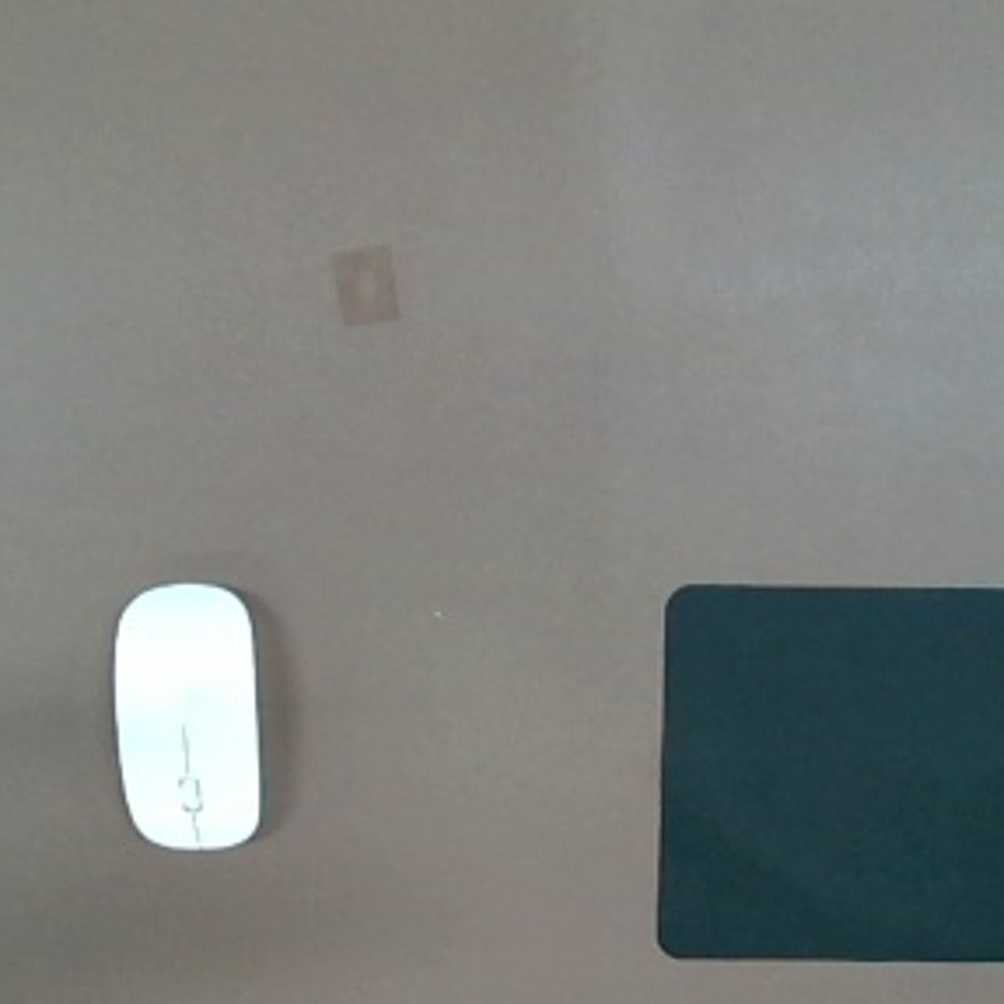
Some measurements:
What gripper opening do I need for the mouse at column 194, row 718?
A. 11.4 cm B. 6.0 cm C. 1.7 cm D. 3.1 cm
B. 6.0 cm
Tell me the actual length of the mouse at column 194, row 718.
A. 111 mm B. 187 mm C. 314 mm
A. 111 mm
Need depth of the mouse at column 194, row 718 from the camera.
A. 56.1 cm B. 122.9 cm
A. 56.1 cm
